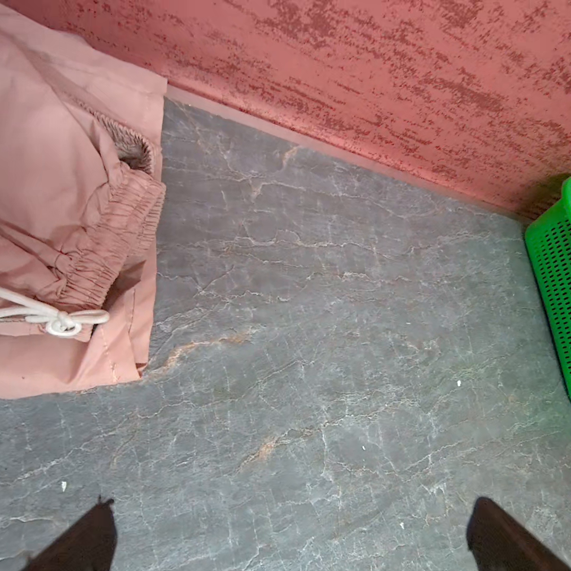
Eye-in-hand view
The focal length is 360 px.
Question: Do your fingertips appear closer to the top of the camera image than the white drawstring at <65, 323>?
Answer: No.

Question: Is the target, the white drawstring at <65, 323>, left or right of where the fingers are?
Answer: Left.

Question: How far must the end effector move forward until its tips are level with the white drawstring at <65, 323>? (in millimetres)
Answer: 154 mm.

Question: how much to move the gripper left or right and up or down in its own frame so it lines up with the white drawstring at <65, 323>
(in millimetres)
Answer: Left: 151 mm, down: 25 mm.

